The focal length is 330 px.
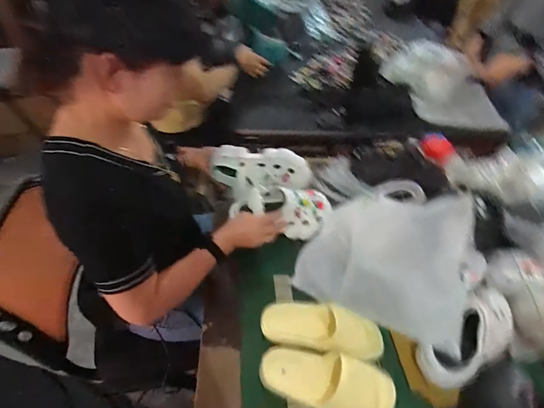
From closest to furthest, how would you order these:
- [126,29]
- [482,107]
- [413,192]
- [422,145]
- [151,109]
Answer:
[126,29] → [151,109] → [413,192] → [422,145] → [482,107]

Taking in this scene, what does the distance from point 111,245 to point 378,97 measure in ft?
3.397

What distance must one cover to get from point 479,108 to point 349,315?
963 millimetres

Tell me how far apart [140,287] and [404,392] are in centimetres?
54.6

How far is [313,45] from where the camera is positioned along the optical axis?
1.465 metres

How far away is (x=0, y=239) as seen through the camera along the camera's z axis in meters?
1.553

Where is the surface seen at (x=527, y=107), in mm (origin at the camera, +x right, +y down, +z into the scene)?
(1008, -380, 1303)

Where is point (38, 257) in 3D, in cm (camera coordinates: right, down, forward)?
(-108.5, 24.9, 155.8)

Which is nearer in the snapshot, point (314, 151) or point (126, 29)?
point (126, 29)

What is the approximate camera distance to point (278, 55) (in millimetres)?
1263

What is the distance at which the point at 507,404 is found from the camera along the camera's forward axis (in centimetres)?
55.1

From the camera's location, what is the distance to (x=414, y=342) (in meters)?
0.659

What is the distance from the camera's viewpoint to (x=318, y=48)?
148.5 cm

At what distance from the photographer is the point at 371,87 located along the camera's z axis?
3.947 feet

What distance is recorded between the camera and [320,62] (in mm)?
1236

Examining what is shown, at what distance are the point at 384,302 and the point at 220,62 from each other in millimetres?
720

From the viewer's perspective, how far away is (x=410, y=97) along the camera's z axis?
1164 mm

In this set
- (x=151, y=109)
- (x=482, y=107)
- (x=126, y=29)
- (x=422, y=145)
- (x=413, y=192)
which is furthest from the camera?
(x=482, y=107)

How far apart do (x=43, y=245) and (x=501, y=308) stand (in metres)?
1.783

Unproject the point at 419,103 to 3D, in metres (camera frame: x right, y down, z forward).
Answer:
(0.521, -0.354, 1.164)

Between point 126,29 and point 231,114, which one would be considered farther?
point 231,114

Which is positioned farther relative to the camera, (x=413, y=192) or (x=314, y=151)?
(x=314, y=151)

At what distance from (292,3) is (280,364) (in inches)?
53.37
